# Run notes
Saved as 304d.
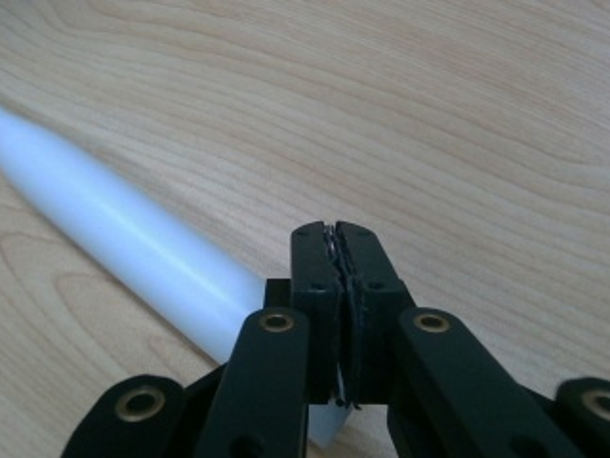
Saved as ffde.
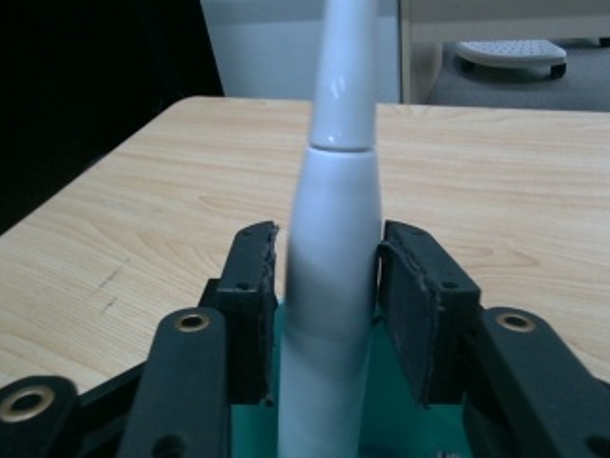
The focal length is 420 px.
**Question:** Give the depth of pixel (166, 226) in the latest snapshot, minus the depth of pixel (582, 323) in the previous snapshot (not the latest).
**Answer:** 8.1 inches

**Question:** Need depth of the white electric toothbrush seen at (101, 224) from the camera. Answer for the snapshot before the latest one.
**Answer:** 5.0 inches

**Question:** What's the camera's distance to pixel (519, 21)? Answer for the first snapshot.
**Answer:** 7.2 inches

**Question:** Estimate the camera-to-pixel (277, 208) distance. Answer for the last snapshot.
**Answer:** 12.7 inches

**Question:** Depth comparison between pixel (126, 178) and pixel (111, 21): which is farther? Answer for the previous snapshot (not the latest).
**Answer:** Pixel (111, 21)

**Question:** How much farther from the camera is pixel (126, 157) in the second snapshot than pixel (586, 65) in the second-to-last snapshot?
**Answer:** 10.3 inches

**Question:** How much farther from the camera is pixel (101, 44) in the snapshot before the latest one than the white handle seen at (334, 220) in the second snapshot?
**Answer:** 3.5 inches

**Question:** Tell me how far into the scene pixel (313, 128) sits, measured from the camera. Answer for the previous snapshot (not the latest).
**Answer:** 6.2 inches

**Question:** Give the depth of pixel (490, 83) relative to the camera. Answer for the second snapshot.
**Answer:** 62.9 inches

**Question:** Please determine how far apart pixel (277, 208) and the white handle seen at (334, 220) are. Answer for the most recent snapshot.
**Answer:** 9.2 inches

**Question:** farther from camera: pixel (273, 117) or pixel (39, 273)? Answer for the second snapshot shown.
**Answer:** Pixel (273, 117)

